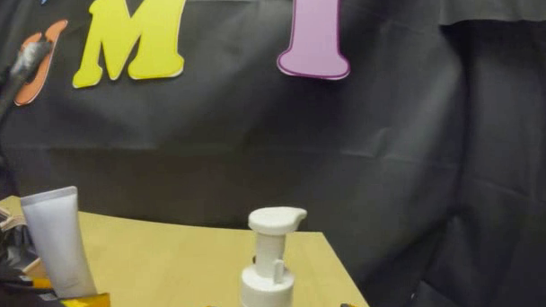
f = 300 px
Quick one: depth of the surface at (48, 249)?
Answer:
about 17.1 cm
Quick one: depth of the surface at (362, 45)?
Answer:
about 71.1 cm
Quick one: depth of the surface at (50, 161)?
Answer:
about 70.2 cm
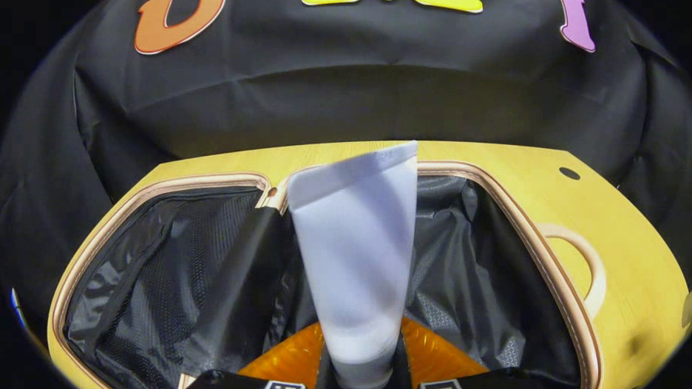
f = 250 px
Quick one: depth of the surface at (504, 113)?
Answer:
about 41.7 cm
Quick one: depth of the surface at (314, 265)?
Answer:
about 6.8 cm
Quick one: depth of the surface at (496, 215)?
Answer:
about 20.0 cm
